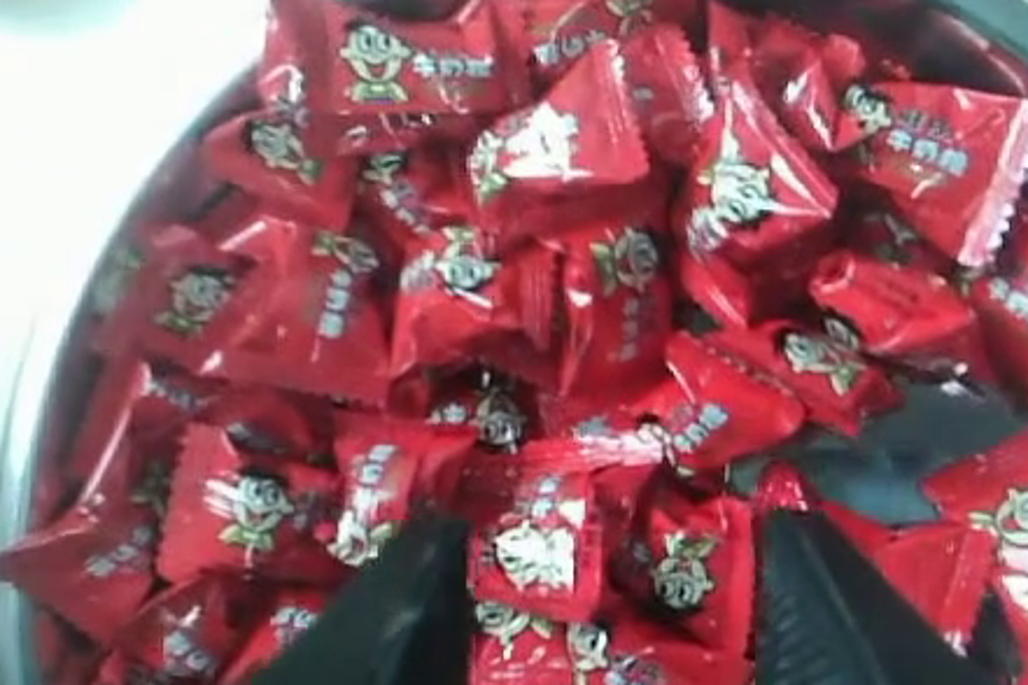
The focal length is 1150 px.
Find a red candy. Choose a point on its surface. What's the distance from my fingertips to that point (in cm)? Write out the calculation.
Where the fingertips would meet: at (615, 589), depth ≈ 12.0 cm
Red candy: at (947, 147), depth ≈ 20.4 cm
Ahead = object depth - fingertip depth = 20.4 - 12.0 = 8.4 cm
Right of the fingertips ≈ 5.8 cm
Down from the fingertips ≈ -5.6 cm
Total distance = sqrt(ahead^2 + right^2 + down^2) = sqrt(8.4^2 + 5.8^2 + (-5.6)^2) = 11.6 cm
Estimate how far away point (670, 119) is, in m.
0.220
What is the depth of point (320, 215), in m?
0.235
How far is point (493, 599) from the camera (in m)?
0.212
